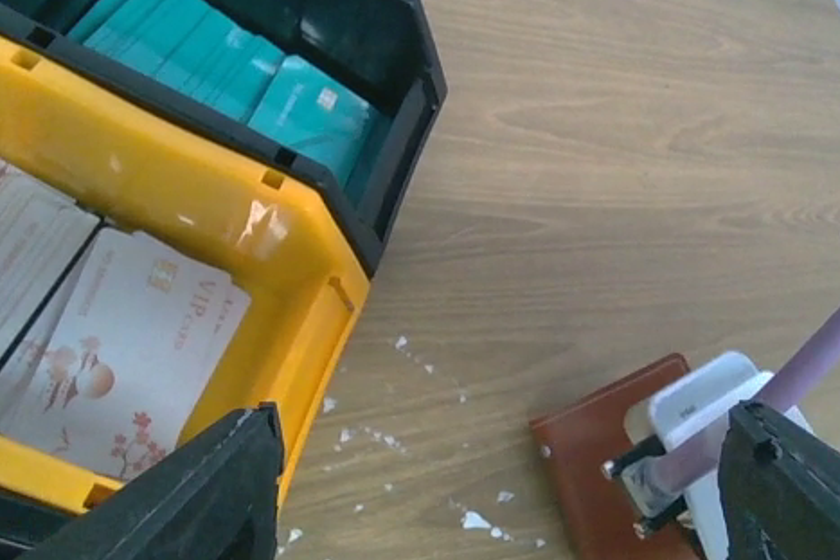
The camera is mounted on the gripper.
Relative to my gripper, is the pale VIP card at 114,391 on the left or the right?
From what I can see, left.
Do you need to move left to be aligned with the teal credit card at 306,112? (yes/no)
yes
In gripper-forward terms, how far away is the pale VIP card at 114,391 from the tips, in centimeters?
I'd say 12.9 cm.
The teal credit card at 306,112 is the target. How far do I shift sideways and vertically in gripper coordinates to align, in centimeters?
It's 9.3 cm to the left and 4.1 cm down in the gripper's frame.
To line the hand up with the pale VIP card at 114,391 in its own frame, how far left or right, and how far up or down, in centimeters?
The alignment correction needed for the pale VIP card at 114,391 in the tool frame is 14.0 cm to the left and 10.3 cm down.
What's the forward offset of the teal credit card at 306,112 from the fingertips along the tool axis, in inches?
I'd say 10.3 in.
